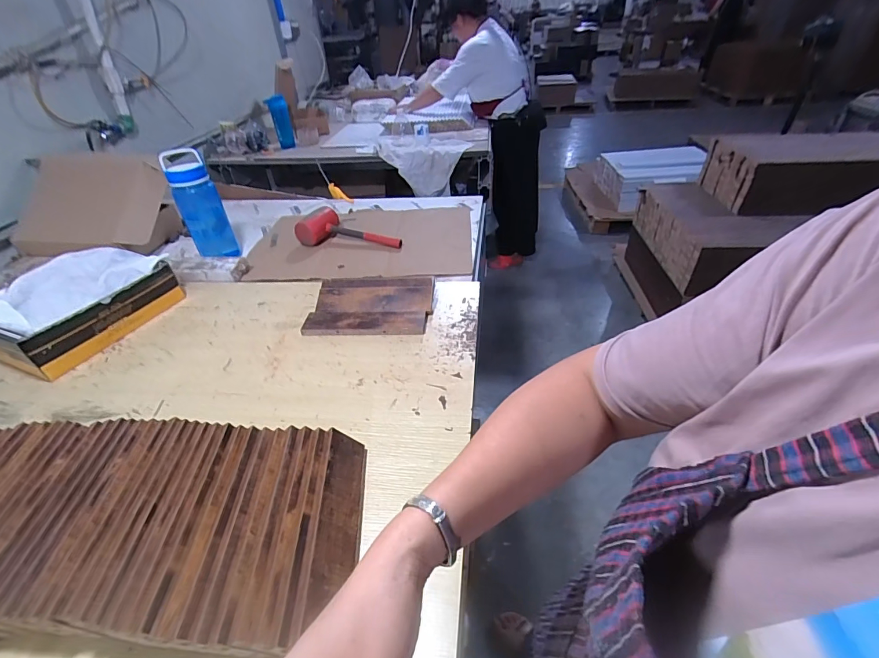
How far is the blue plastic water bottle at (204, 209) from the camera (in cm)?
106.5
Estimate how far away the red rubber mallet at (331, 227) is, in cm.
116.1
